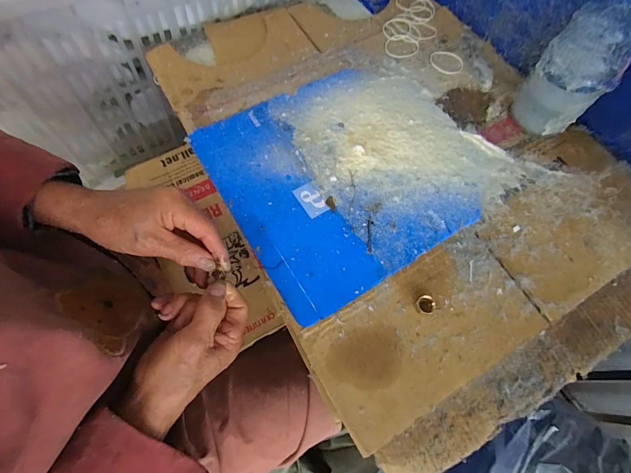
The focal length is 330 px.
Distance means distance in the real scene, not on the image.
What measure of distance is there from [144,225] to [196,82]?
0.291 meters

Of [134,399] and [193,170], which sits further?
[193,170]

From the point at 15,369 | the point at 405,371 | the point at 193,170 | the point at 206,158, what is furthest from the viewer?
the point at 193,170

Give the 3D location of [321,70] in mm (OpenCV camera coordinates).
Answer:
(9, -252, 495)

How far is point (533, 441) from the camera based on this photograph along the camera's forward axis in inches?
18.27

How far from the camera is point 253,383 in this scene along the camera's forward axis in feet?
1.323

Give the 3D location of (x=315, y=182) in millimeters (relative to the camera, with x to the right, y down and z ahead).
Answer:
(0, -68, 410)

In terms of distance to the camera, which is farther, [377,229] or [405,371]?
[377,229]

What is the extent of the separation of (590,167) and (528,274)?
192 millimetres

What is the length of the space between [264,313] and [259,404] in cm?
11.4

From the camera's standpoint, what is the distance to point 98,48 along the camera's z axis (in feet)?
1.687

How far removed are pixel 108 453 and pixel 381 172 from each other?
38.6cm

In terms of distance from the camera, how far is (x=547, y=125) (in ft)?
1.432

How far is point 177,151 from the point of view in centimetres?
55.2

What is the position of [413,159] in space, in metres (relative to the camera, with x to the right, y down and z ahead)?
(0.127, -0.100, 0.422)

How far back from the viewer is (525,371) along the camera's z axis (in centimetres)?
33.9

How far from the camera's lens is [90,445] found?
25.1cm

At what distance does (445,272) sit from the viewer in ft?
1.209

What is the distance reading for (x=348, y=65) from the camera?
0.499 m

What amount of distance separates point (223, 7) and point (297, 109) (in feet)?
0.927

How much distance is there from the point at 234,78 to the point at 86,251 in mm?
308

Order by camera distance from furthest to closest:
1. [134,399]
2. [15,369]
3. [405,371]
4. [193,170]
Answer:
1. [193,170]
2. [405,371]
3. [134,399]
4. [15,369]

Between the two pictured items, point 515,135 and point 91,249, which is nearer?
point 91,249
